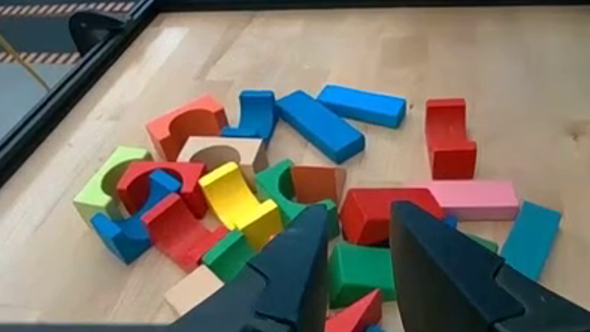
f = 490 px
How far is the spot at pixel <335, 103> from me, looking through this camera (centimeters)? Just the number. 41.8
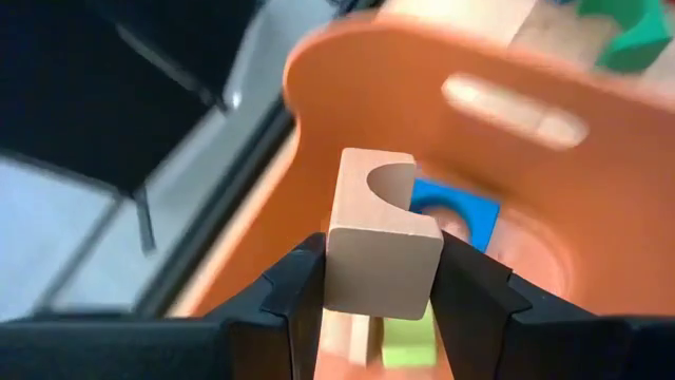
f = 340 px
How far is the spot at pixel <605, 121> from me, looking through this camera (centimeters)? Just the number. 12.0
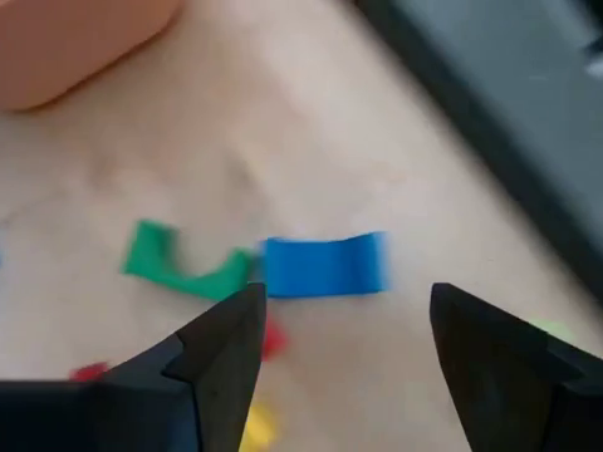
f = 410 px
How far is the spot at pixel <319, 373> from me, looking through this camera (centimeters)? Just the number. 21.8
